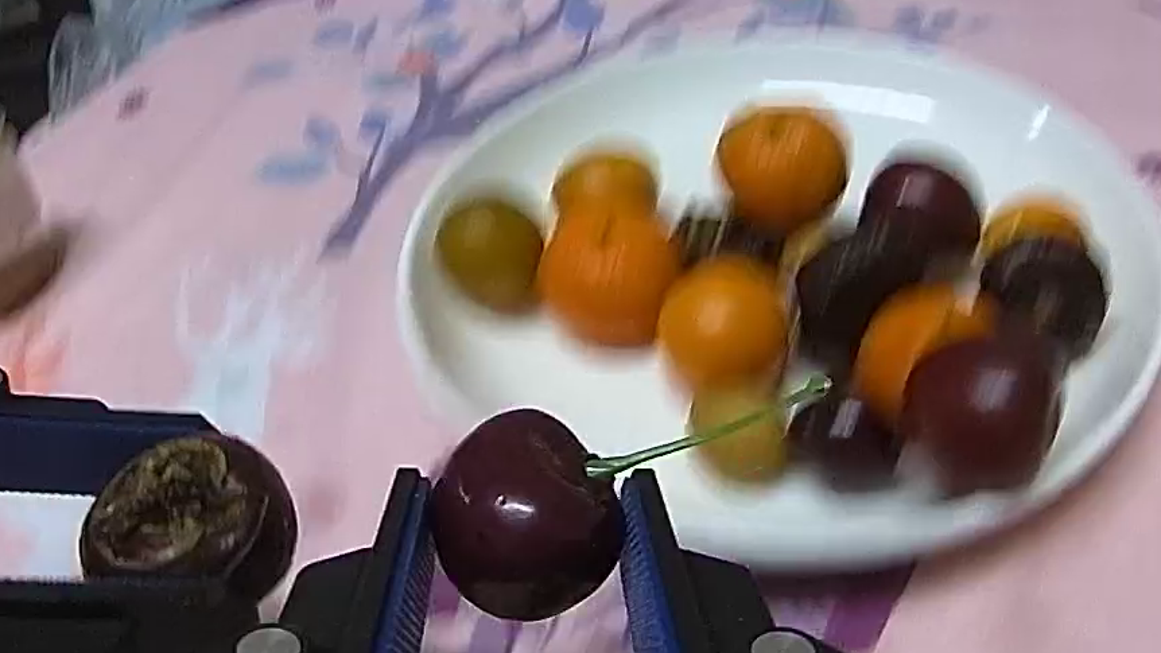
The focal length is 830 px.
Check whether the camera can see a dark red cherry. Write 1 for yes and 0 for no.

1

Depth to the white oval plate at <1033, 498>, please. Measure in metres. Round it. Write "can't see it" for anything that's not in the picture.

0.16 m.

